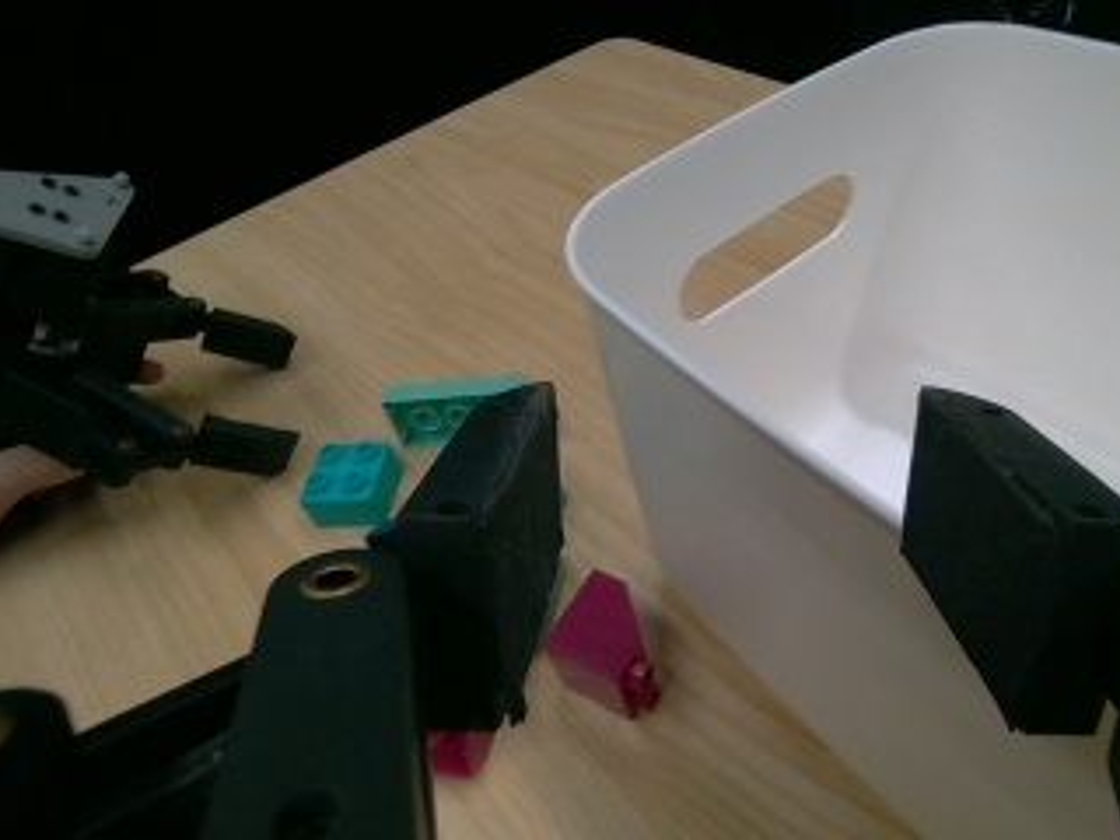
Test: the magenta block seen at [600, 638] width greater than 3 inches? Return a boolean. false
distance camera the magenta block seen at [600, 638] 24 centimetres
